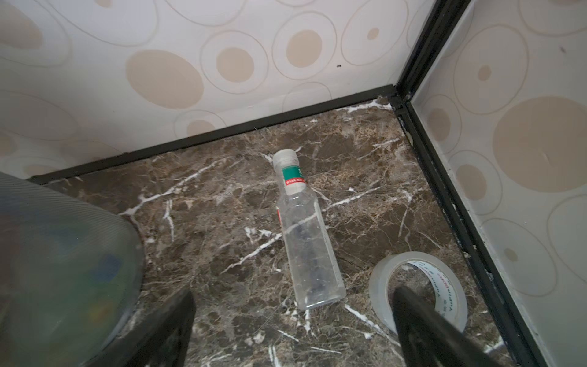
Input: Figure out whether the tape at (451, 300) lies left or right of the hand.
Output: Right, as far as I can tell.
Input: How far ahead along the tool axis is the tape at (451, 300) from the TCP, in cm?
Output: 9.4 cm forward.
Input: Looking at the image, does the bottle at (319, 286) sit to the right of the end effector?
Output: Yes
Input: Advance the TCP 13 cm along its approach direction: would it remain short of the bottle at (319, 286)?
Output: No
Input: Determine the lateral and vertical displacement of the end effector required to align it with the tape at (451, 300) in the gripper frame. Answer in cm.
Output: The sideways and vertical offset from the gripper's axis to the tape at (451, 300) is 18.9 cm right and 13.8 cm down.
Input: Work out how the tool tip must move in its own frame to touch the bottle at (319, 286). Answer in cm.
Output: It's 3.2 cm right, 12.0 cm down and 9.9 cm forward.
